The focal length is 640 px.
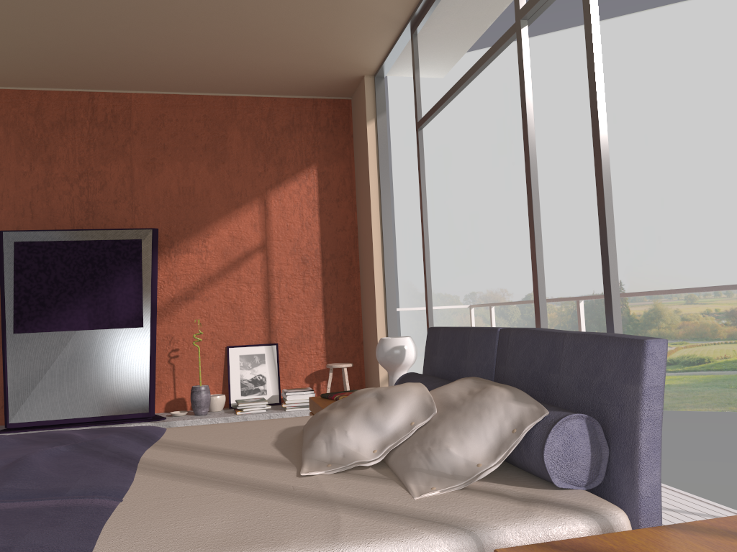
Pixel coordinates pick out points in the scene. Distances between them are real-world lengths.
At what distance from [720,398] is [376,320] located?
687 inches

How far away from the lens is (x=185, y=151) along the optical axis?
5815 millimetres

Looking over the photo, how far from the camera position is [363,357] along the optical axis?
6049mm

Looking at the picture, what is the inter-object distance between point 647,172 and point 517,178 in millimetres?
4106

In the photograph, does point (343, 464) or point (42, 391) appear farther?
point (42, 391)

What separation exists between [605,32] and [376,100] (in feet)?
60.1

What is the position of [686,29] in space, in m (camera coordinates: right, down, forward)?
(9.91, -7.69, 19.85)

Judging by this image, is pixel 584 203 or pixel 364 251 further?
pixel 584 203

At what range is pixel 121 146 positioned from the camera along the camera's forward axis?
569 cm

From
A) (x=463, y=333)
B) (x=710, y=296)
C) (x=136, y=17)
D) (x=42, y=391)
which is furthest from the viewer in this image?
(x=710, y=296)

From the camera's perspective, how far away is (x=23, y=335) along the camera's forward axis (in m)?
5.00

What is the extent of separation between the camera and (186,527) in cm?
144

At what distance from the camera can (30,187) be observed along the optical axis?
550cm

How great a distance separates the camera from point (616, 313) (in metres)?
2.42

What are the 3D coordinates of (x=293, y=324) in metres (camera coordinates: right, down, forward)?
(-0.70, 0.45, 5.92)

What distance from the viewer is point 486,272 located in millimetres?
22433

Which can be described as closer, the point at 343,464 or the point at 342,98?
the point at 343,464

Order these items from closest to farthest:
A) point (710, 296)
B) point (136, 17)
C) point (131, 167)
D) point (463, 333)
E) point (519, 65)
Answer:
1. point (463, 333)
2. point (519, 65)
3. point (136, 17)
4. point (131, 167)
5. point (710, 296)

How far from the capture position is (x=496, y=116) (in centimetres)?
2247

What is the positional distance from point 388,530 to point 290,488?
45cm

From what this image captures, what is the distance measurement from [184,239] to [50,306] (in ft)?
4.08

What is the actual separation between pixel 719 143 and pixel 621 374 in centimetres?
2080

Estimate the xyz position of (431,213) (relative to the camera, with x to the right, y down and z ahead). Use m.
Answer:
(2.31, -2.29, 23.43)
